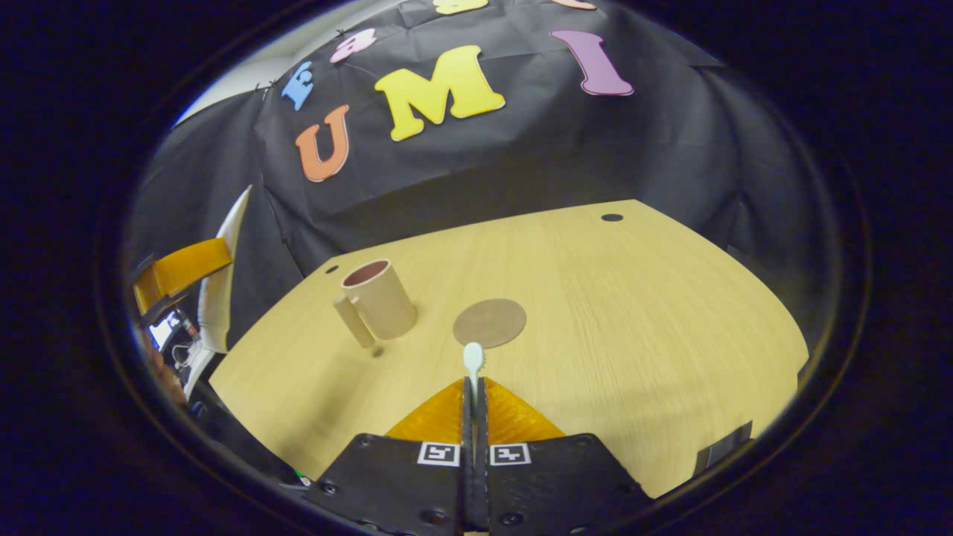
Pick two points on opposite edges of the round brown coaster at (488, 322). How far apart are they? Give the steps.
Physical size ≈ 9.2 cm
Opposite edges: (454, 335), (525, 311)
Size in the image = √((525 - 454)² + (335 - 311)²) = 75 px
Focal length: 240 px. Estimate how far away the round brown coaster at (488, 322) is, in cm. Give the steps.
Distance from the camera = focal length × physical size / size in the image = 240 × 9.2 / 75 = 29.4 cm
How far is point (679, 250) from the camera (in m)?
0.299
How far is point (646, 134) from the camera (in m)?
0.392
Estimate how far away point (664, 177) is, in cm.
44.6
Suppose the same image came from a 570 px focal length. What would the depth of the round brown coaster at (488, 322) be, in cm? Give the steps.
Distance from the camera = focal length × physical size / size in the image = 570 × 9.2 / 75 = 69.9 cm
